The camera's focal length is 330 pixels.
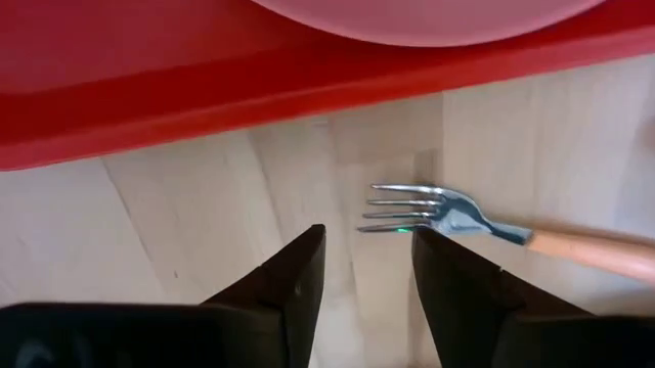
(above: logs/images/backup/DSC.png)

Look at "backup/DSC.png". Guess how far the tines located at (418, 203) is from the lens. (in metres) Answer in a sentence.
Its depth is about 0.159 m.
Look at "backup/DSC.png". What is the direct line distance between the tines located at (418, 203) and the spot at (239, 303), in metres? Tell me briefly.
Around 0.115 m, point to point.
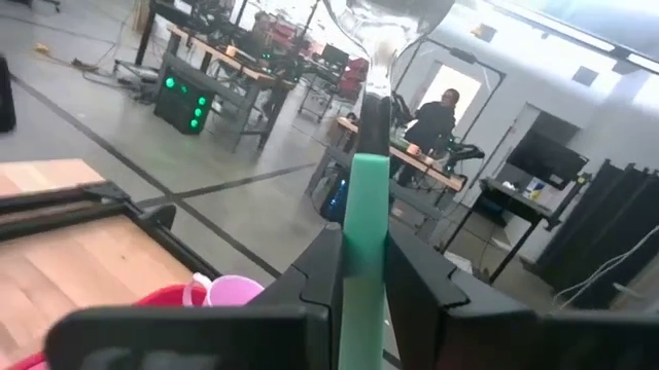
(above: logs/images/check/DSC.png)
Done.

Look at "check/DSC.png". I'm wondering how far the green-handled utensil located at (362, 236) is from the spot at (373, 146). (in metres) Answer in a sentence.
They're about 0.027 m apart.
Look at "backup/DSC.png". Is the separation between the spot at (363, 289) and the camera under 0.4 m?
yes
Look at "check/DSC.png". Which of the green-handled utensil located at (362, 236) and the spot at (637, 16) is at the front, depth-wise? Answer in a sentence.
That would be the green-handled utensil located at (362, 236).
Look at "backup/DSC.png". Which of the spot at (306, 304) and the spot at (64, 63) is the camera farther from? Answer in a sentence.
The spot at (64, 63) is the more distant one.
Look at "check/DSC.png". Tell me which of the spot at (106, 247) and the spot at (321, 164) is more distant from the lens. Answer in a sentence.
The spot at (321, 164) sits farther back.
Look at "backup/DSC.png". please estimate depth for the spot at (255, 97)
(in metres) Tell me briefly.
Close to 0.117 m.
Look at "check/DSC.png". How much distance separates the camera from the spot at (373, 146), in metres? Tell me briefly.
Approximately 0.101 m.
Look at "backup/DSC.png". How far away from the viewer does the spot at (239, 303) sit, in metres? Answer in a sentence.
It's about 0.061 m away.
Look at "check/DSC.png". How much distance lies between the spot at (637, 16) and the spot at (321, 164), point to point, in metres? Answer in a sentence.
The distance is about 3.340 m.
